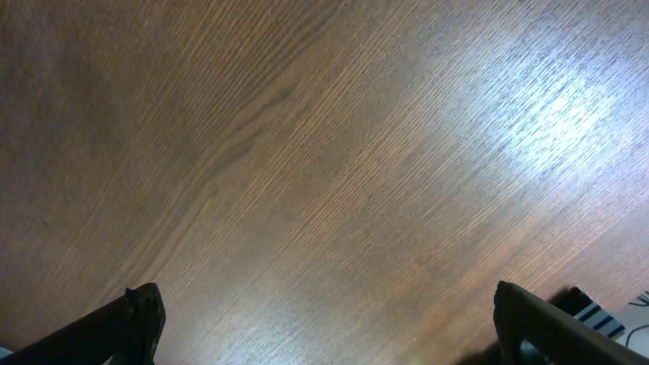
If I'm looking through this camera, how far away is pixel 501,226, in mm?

About 280 millimeters.

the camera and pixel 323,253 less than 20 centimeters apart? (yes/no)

no

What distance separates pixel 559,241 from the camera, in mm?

Somewhere near 289 millimeters.

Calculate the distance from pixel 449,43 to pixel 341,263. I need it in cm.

It comes to 19.1 centimeters.

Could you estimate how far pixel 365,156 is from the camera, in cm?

The camera is 25.2 centimeters from pixel 365,156.

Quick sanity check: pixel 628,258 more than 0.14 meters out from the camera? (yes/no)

yes

